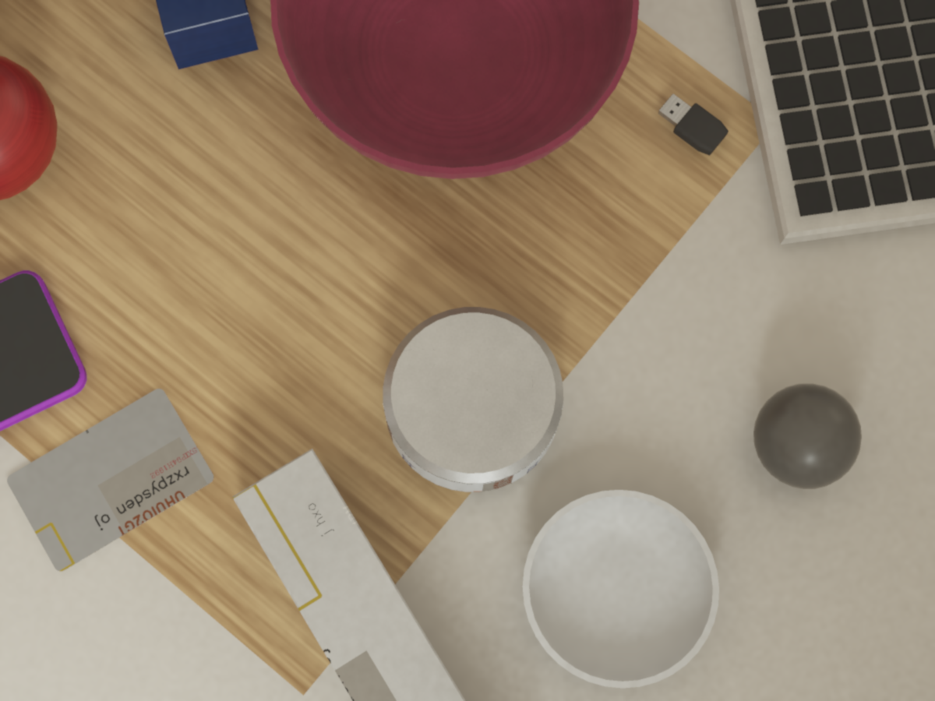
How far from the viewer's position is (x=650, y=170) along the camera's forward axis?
78.4 cm

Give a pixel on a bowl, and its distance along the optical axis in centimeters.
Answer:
(620,589), 73.0 centimeters

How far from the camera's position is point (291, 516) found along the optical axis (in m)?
0.704

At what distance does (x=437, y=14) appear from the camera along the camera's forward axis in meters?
0.799

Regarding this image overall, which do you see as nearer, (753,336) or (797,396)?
(797,396)

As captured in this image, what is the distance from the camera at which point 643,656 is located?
2.358 feet

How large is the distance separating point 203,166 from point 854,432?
1.135 feet

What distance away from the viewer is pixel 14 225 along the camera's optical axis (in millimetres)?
773

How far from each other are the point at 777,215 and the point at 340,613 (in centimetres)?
29.3

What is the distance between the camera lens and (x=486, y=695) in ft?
2.369

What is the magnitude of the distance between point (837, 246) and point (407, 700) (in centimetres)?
31.2

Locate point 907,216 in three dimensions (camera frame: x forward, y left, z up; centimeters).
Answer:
(76.6, -21.9, 6.7)

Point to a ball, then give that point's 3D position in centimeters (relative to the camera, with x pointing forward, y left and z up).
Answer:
[807, 436], at (70.3, -15.5, -3.9)

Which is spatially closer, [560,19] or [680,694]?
[680,694]

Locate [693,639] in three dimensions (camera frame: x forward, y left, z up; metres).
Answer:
(0.711, -0.104, -0.133)

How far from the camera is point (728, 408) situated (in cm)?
75.6

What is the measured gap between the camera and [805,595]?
735 millimetres

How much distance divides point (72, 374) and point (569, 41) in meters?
0.299

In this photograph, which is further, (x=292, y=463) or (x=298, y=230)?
(x=298, y=230)
